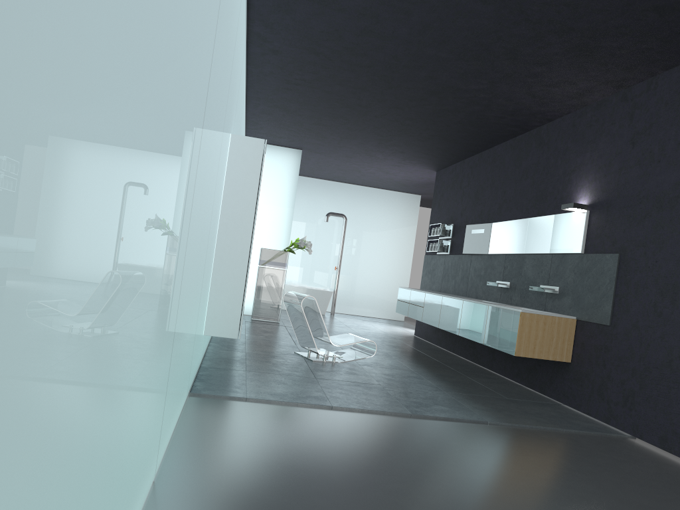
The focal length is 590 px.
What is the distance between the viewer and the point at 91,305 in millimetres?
1308

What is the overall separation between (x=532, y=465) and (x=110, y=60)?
4.31 meters

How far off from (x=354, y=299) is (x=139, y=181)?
51.1 feet

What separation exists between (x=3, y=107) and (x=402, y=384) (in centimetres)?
663

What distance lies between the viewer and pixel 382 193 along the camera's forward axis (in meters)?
17.2

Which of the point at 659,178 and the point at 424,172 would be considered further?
the point at 424,172

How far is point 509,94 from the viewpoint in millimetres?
7558

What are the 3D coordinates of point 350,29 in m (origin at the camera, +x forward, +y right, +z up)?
(6.20, 0.12, 2.51)

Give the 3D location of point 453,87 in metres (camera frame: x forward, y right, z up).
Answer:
(7.57, 1.46, 2.32)

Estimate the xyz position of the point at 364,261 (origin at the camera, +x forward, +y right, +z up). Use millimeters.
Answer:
(17203, 728, 171)

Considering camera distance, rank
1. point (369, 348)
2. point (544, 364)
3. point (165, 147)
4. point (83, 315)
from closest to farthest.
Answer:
point (83, 315) < point (165, 147) < point (544, 364) < point (369, 348)

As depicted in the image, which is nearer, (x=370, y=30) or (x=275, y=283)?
(x=370, y=30)

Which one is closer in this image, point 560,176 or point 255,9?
point 255,9

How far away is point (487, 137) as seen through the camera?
32.2 ft

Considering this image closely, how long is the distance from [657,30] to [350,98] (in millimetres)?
4354

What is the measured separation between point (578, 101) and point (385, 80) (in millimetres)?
2453

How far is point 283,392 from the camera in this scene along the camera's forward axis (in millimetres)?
5748

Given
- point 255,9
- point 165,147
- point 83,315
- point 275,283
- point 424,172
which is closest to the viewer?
point 83,315

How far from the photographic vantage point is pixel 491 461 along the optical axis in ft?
14.7

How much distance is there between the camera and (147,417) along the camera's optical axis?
258 cm

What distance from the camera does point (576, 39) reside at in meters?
5.71

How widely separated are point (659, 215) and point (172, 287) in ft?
16.9

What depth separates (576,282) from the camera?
7240 millimetres
